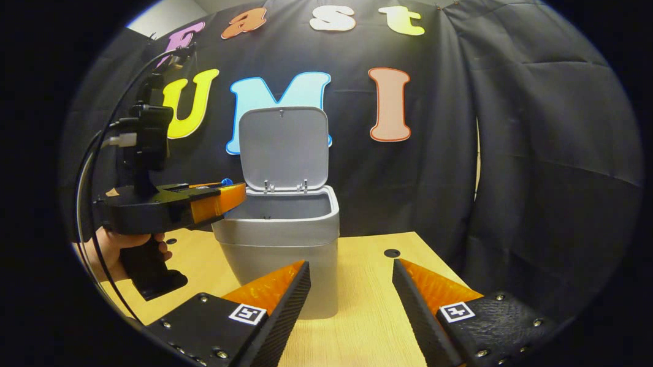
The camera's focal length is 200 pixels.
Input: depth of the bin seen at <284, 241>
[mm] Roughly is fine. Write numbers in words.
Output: Two hundred fifty-nine millimetres
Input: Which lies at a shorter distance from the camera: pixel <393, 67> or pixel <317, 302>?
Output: Pixel <317, 302>
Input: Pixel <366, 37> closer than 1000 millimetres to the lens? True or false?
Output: True
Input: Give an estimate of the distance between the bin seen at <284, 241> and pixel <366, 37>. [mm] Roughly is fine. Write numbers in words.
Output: Seven hundred eighty-five millimetres
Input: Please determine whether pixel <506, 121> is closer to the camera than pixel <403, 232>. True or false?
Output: True
